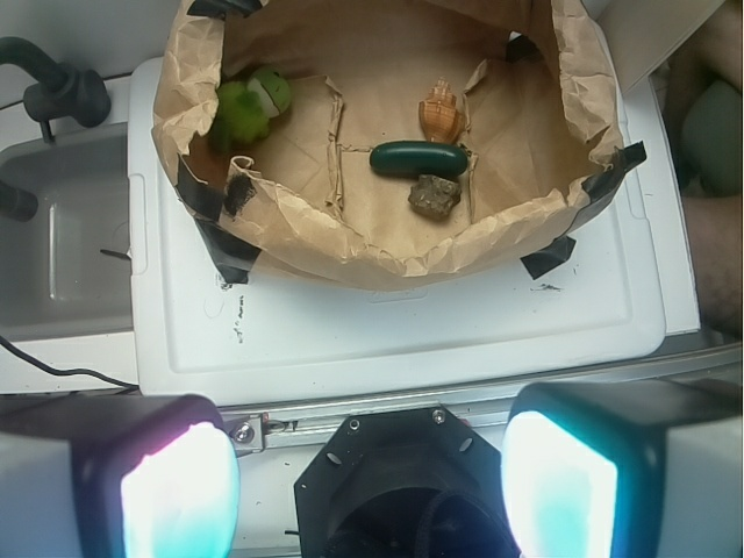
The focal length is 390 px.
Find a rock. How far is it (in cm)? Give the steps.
Location: (433, 198)
Opposite edges: (428, 217), (441, 178)
Apparent size = √((441 - 428)² + (217 - 178)²) = 41 px
True size ≈ 2.9 cm
Distance = focal length · true size / apparent size = 390 · 2.9 / 41 = 27.6 cm
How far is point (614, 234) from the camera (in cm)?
29.3
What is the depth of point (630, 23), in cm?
26.9
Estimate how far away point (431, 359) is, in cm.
28.6
